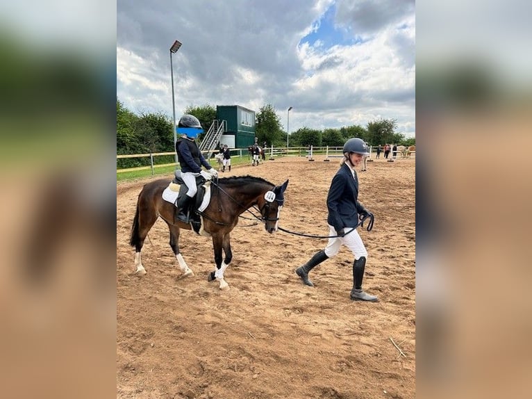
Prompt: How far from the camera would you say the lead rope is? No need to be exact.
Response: 3.6 m

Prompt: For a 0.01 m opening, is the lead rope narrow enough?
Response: No

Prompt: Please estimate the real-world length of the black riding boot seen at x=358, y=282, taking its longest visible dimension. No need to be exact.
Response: 0.4 m

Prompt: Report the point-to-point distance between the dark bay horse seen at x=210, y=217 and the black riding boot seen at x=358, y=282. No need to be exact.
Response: 1.8 m

